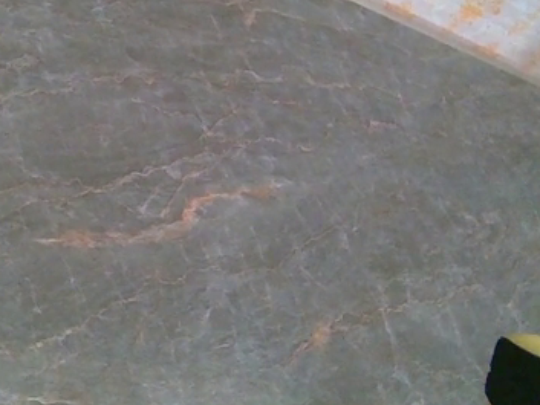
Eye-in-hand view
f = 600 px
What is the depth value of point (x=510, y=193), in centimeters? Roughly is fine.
Approximately 61 cm.
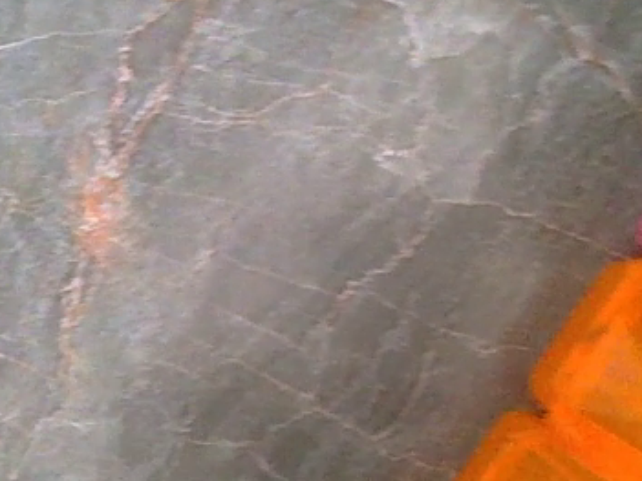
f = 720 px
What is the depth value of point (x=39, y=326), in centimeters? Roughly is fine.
Approximately 13 cm.
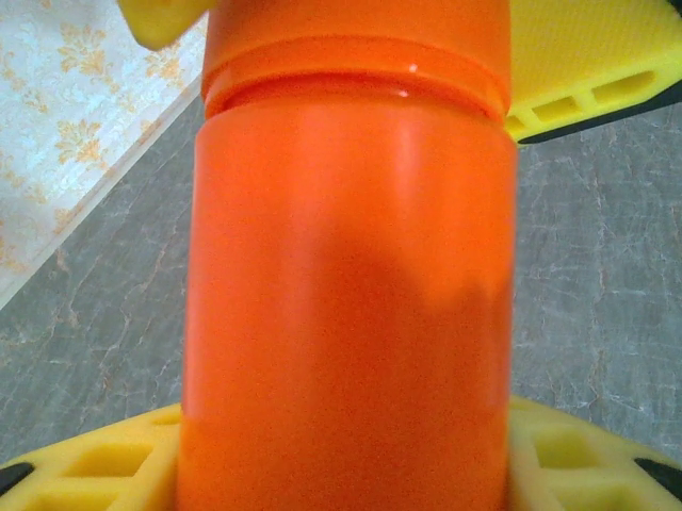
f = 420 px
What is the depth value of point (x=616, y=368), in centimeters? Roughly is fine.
Approximately 26 cm.
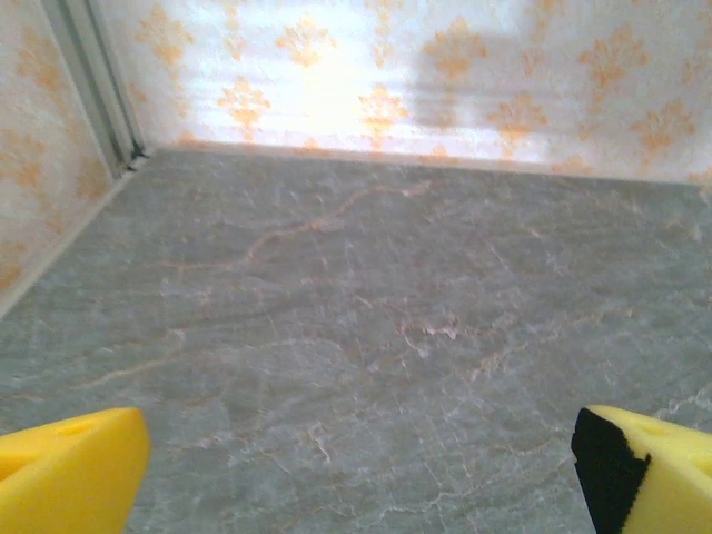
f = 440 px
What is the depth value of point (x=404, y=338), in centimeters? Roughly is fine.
Approximately 28 cm.
